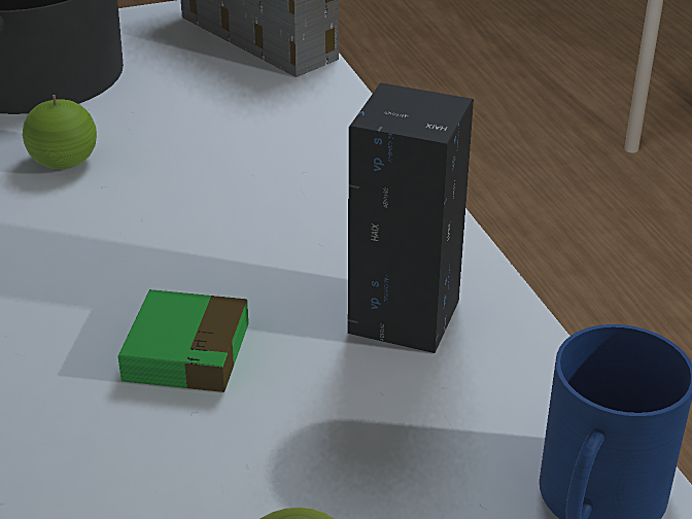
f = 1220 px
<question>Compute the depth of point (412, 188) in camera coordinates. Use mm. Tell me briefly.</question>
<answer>Around 879 mm.</answer>
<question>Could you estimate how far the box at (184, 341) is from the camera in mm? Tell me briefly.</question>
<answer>Somewhere near 931 mm.</answer>
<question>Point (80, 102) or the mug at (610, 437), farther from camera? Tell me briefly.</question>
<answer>I think point (80, 102).</answer>
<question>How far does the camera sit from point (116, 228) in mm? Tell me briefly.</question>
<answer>Approximately 1101 mm.</answer>
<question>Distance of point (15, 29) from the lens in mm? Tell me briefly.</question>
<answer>Approximately 1210 mm.</answer>
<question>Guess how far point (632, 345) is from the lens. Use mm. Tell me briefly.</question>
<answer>It's roughly 819 mm from the lens.</answer>
